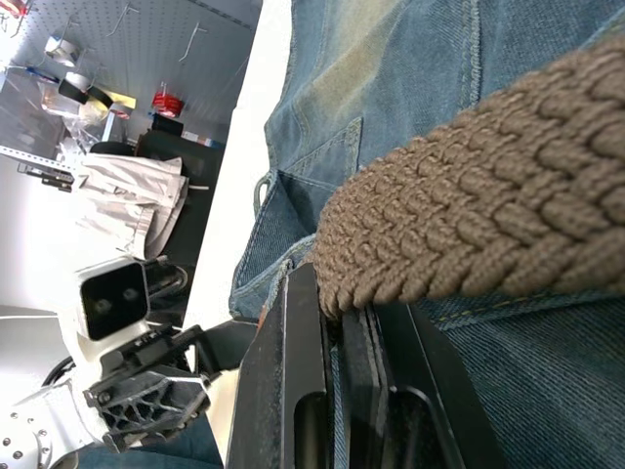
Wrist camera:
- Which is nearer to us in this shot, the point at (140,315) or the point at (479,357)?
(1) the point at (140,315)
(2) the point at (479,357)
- (2) the point at (479,357)
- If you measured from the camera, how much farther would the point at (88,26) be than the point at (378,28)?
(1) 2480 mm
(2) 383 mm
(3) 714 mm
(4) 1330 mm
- (3) 714 mm
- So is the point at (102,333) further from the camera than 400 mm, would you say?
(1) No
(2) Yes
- (1) No
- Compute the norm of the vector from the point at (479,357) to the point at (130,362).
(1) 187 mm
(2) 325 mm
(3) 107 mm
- (1) 187 mm
